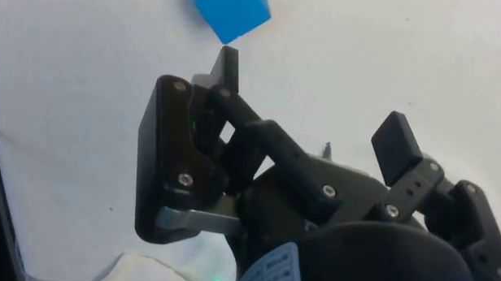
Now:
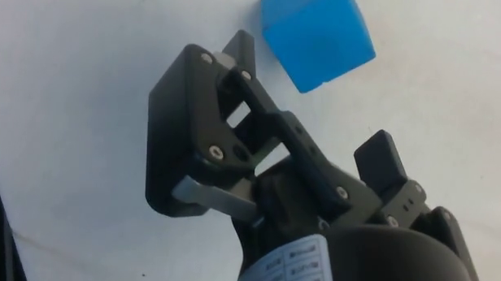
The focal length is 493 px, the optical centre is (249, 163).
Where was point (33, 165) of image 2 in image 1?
[22, 113]
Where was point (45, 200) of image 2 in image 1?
[30, 143]
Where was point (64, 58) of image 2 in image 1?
[49, 25]
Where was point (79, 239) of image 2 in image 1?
[57, 178]
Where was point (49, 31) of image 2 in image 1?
[38, 4]
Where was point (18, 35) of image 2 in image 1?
[15, 8]
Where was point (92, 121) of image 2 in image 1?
[70, 75]
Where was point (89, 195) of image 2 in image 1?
[67, 138]
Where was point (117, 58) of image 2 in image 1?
[90, 25]
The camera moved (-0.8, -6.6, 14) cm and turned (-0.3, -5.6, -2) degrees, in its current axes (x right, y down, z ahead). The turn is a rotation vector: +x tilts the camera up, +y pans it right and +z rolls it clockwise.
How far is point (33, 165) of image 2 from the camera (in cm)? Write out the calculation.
Match in image 1: (22, 113)
Lens distortion: small
Corrected for the turn = (22, 113) rotated by (0.3, 5.6, 2) degrees = (80, 106)
Shift in y = 106 − 165 = -59 px
Pixels from centre = 106 − 163 = -57 px
Depth = (focal length × move down − pixels from centre × move ahead) ÷ shift = (493 × (-6.6) − (-57) × 14) ÷ (-59) = (-3253.8 − (-798)) ÷ (-59) = -2455.8 ÷ (-59) = 41.6 cm
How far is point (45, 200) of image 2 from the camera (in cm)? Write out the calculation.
Match in image 1: (30, 143)
Lens distortion: small
Corrected for the turn = (30, 143) rotated by (0.3, 5.6, 2) degrees = (86, 135)
Shift in y = 135 − 200 = -65 px
Pixels from centre = 135 − 163 = -28 px
Depth = (focal length × move down − pixels from centre × move ahead) ÷ shift = (493 × (-6.6) − (-28) × 14) ÷ (-65) = (-3253.8 − (-392)) ÷ (-65) = -2861.8 ÷ (-65) = 44.0 cm
